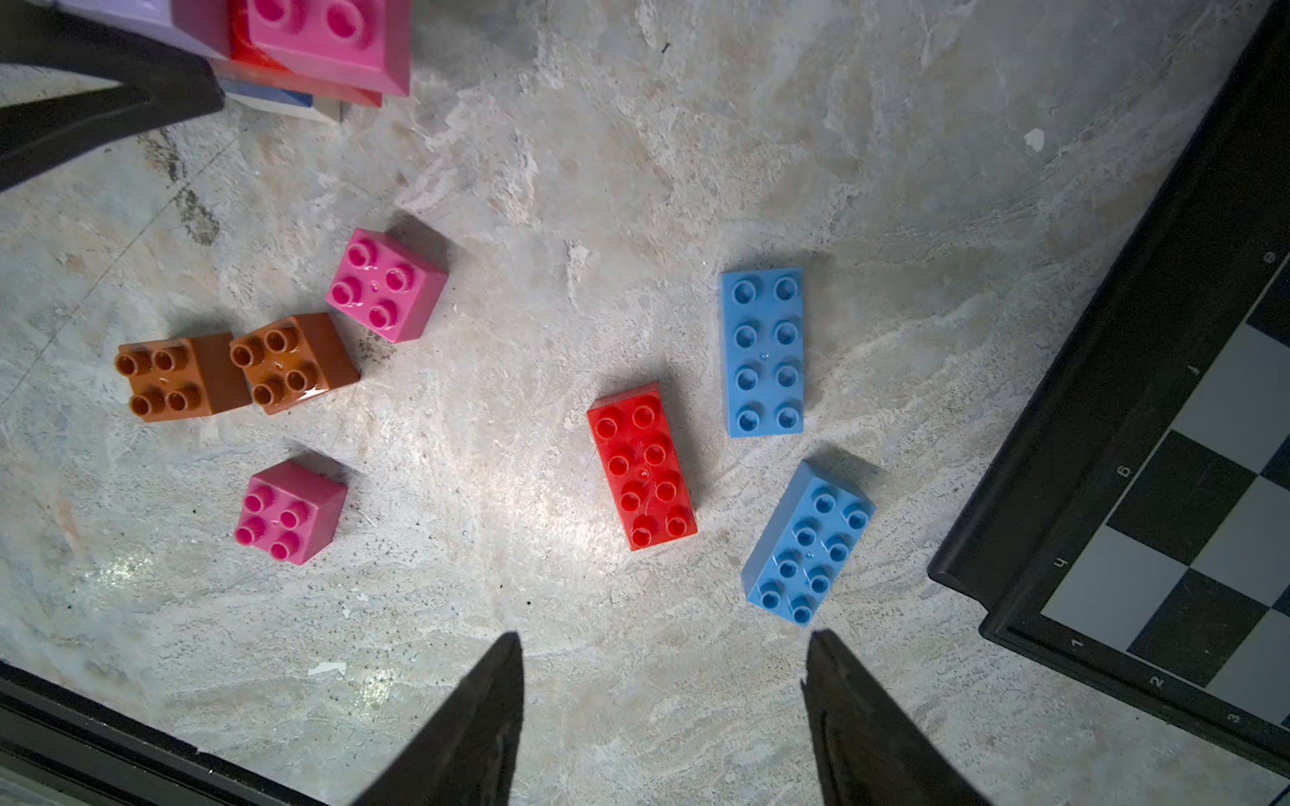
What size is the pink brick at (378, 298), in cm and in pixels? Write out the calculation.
True span ≈ 3.3 cm
Edges: (362, 325), (408, 250)
Span in the image = √((408 - 362)² + (325 - 250)²) = 88 px
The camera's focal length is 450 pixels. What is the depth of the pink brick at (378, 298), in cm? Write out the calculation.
Distance from the camera = focal length · true span / span in the image = 450 · 3.3 / 88 = 16.9 cm
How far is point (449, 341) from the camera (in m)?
0.20
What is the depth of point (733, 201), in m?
0.19
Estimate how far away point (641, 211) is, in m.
0.19
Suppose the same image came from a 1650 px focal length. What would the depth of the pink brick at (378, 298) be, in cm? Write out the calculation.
Distance from the camera = focal length · true span / span in the image = 1650 · 3.3 / 88 = 61.9 cm
